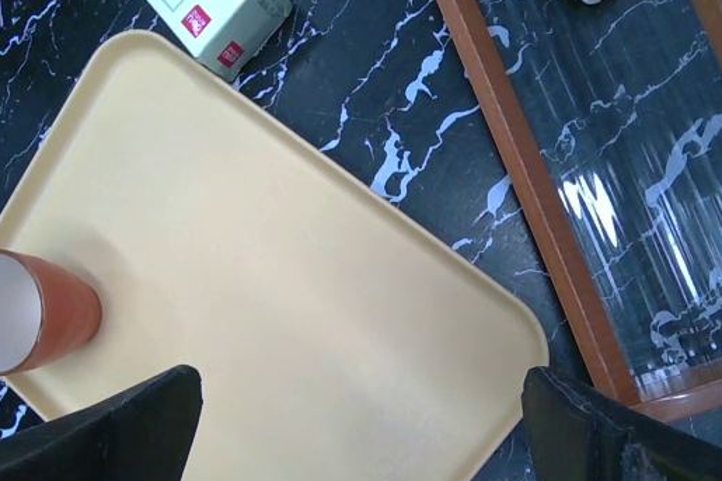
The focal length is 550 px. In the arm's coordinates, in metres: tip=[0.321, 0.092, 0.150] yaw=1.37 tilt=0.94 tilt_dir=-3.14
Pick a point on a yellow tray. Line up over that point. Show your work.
Yellow tray: at (363, 361)
Where the gripper would land: (436, 355)
Gap right in the image ≈ -0.038 m
Gap up in the image ≈ -0.003 m
Image right, in the arm's axes = (cos(yaw), sin(yaw)) = (cos(1.37), sin(1.37)) = (0.199, 0.980)
Image up, in the arm's axes = (-sin(yaw), cos(yaw)) = (-0.980, 0.199)
Move = gap right * image right + gap up * image up = -0.038 * (0.199, 0.980) + (-0.003) * (-0.980, 0.199) = (-0.005, -0.038) m
Goal = tip + move = (0.321, 0.092) + (-0.005, -0.038) = (0.316, 0.054) m
Distance to move = sqrt((-0.005)^2 + (-0.038)^2) = 0.038 m
Lined up before moving (within 0.02 m)? 0.038 >= 0.02, so no
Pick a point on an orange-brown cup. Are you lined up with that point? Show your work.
Orange-brown cup: at (17, 312)
Where the gripper would land: (436, 355)
Gap right in the image ≈ -0.203 m
Gap up in the image ≈ 0.021 m
Image right, in the arm's axes = (cos(yaw), sin(yaw)) = (cos(1.37), sin(1.37)) = (0.199, 0.980)
Image up, in the arm's axes = (-sin(yaw), cos(yaw)) = (-0.980, 0.199)
Move = gap right * image right + gap up * image up = -0.203 * (0.199, 0.980) + 0.021 * (-0.980, 0.199) = (-0.061, -0.195) m
Goal = tip + move = (0.321, 0.092) + (-0.061, -0.195) = (0.260, -0.103) m
Distance to move = sqrt((-0.061)^2 + (-0.195)^2) = 0.204 m
Lined up (within 0.02 m)? 0.204 >= 0.02, so no
